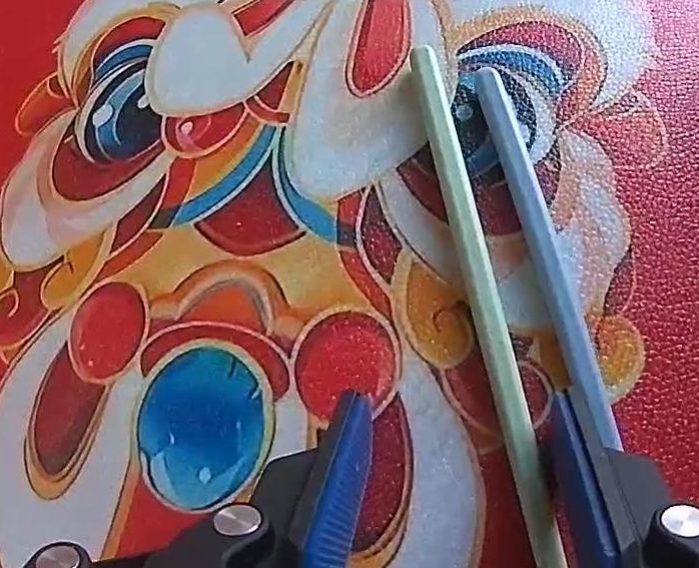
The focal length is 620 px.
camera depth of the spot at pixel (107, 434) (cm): 14
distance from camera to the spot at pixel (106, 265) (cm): 16
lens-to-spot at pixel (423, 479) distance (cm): 13
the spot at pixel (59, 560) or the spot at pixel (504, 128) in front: spot at pixel (59, 560)
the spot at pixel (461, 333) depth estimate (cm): 14
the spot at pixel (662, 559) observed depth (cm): 7
